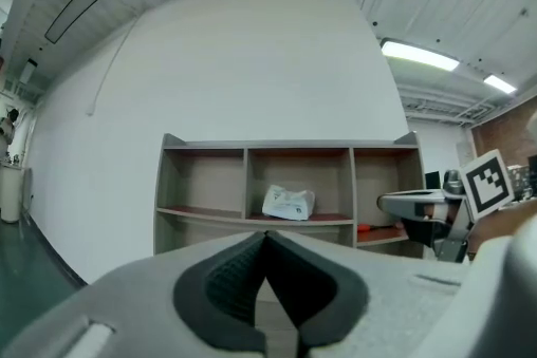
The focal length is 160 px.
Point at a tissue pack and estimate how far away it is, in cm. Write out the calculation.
Pixel: (288, 202)
Edge pixels: (286, 219), (290, 191)
Span in pixels = sqrt((290 - 286)**2 + (219 - 191)**2) = 28 px
Real span ~ 8.4 cm
Depth = focal length * real span / span in pixels = 160 * 8.4 / 28 = 48.0 cm
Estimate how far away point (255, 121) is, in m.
0.62
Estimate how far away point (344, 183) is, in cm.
46.7
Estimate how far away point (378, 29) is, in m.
1.33
